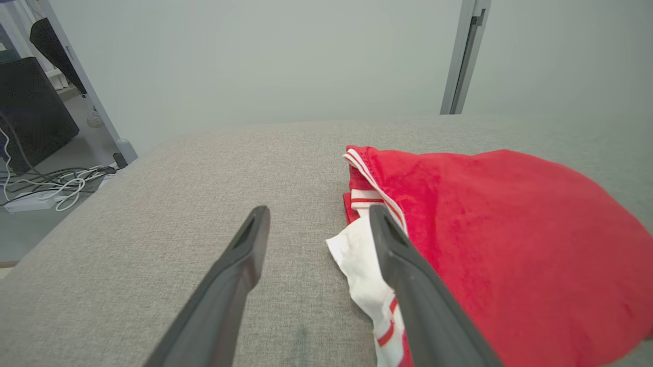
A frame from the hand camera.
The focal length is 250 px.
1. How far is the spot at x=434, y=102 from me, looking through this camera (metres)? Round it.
About 0.68 m
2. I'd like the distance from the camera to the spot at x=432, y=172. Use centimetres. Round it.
About 20 cm
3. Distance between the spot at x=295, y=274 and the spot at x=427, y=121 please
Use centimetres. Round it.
About 32 cm
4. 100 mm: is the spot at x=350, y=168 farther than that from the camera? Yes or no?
Yes
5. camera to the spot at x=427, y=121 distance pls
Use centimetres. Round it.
About 39 cm
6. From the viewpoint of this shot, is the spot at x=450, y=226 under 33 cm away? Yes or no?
Yes
